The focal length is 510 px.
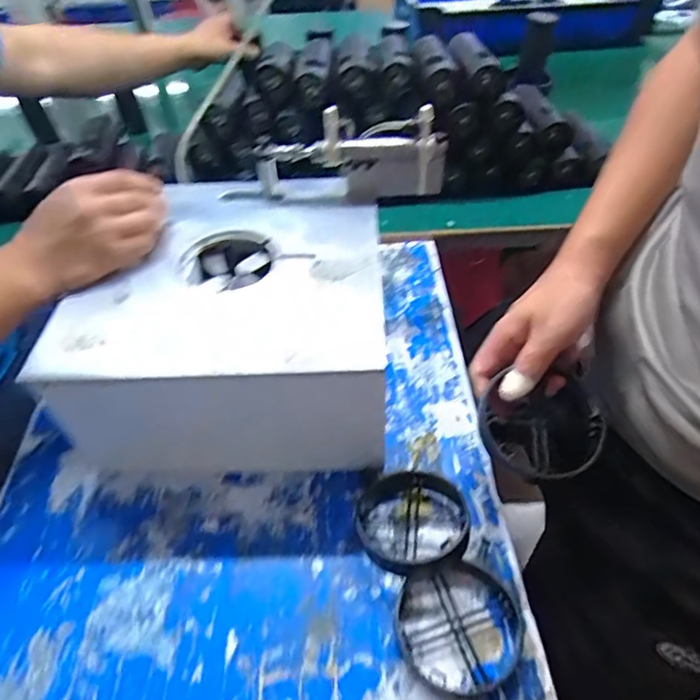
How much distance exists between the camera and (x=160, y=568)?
467 millimetres

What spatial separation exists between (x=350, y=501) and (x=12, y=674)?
311 mm

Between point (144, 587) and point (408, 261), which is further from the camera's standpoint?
point (408, 261)

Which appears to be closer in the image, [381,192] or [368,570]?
[368,570]

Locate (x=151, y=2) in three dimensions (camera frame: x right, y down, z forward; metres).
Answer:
(-0.732, -1.276, 1.894)

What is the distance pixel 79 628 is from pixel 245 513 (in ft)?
0.54

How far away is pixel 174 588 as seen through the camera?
18.02 inches

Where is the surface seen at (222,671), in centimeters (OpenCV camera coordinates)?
(-10.2, 25.8, 41.4)

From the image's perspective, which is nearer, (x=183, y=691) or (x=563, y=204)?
(x=183, y=691)

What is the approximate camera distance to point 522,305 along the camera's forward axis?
0.44m

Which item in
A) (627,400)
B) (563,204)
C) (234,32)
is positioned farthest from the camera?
(234,32)

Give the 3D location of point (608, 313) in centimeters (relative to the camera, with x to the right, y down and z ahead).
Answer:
(23.3, -3.3, 46.3)

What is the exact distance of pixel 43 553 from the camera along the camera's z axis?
1.594 ft

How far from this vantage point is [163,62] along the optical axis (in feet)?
2.93

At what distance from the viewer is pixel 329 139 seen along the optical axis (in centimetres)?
53.9

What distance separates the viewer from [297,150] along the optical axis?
0.55 metres

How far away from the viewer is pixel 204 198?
0.59 m

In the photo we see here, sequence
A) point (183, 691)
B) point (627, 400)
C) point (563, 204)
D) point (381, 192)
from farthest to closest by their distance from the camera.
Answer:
1. point (563, 204)
2. point (381, 192)
3. point (627, 400)
4. point (183, 691)

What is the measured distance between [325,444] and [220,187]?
332mm

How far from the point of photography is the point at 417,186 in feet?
1.91

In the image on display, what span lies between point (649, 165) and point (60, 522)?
2.044ft

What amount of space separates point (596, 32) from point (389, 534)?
135.8 cm

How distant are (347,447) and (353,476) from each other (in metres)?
0.05
